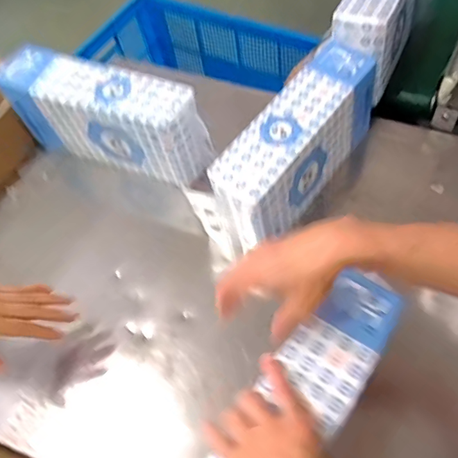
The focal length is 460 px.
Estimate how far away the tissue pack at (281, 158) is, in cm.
72.8
